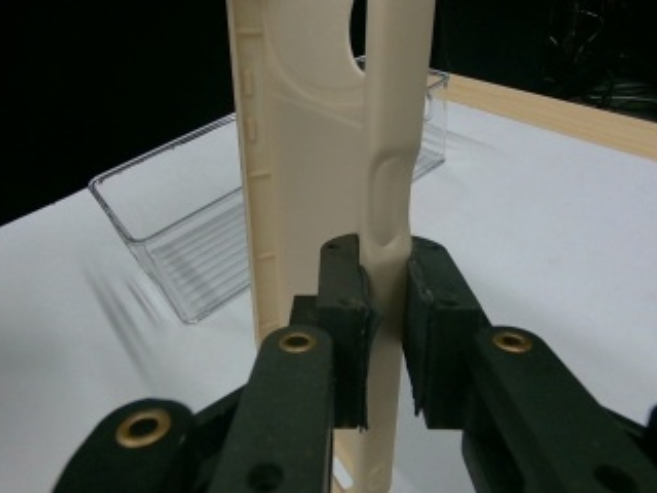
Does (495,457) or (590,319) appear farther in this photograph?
(590,319)

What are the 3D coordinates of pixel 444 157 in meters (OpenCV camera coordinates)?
(0.100, -0.077, 0.380)

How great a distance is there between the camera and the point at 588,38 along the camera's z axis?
1639 millimetres

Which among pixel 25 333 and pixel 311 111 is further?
pixel 25 333

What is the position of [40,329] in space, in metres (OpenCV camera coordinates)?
(-0.196, 0.057, 0.308)

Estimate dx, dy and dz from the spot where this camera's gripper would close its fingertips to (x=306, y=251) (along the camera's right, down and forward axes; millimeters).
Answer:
(-19, -5, 27)

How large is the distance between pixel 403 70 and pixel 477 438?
6.0 centimetres

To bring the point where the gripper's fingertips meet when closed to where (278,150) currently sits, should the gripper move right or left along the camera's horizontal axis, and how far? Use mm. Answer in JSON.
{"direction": "left", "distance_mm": 27}

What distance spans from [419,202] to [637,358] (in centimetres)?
17.5

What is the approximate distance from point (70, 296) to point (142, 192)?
0.416 ft

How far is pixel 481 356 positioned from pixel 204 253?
27.2 centimetres

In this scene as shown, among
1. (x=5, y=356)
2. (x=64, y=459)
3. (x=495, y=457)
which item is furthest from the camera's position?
(x=5, y=356)

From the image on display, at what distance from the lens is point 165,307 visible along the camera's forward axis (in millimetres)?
304

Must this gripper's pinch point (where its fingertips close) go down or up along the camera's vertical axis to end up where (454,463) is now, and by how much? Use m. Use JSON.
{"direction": "down", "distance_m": 0.090}

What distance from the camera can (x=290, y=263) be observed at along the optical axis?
156 millimetres

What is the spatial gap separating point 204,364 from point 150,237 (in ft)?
0.26

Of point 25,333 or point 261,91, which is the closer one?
point 261,91

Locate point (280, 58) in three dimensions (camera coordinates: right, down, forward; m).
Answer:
(-0.012, -0.048, 0.113)

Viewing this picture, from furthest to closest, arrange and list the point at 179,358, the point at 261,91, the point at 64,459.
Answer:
the point at 179,358 > the point at 64,459 > the point at 261,91

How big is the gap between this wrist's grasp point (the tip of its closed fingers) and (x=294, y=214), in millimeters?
37

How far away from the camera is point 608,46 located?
5.392 feet

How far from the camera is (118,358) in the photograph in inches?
10.92

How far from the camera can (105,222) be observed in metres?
0.40

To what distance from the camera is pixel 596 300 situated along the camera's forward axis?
24.7cm

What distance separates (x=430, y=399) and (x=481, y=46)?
1695 millimetres

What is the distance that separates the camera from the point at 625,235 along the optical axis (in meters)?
0.28

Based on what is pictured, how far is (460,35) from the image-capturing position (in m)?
1.52
